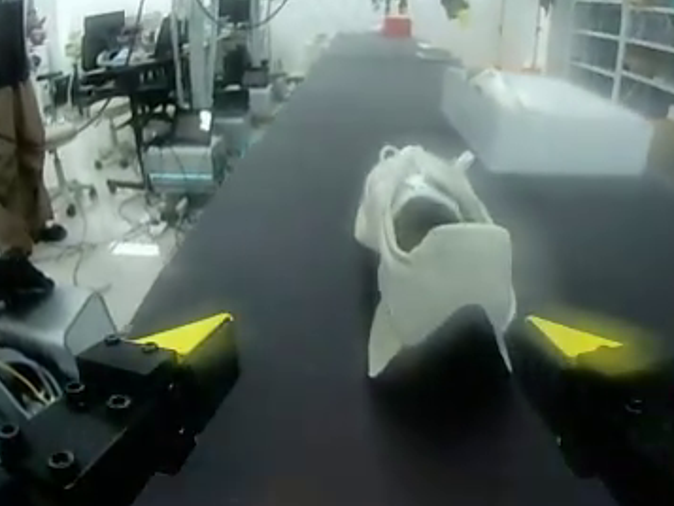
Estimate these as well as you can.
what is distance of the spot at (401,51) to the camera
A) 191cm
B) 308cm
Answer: A) 191cm
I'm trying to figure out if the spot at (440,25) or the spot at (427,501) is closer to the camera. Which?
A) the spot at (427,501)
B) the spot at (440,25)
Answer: A) the spot at (427,501)
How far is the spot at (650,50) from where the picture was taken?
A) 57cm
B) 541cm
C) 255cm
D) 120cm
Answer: C) 255cm
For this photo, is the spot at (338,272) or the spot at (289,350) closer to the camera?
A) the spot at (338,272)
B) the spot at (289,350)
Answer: B) the spot at (289,350)
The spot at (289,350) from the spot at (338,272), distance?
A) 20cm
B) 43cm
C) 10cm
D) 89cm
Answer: C) 10cm
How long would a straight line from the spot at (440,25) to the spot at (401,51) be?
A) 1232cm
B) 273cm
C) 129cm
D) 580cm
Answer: B) 273cm
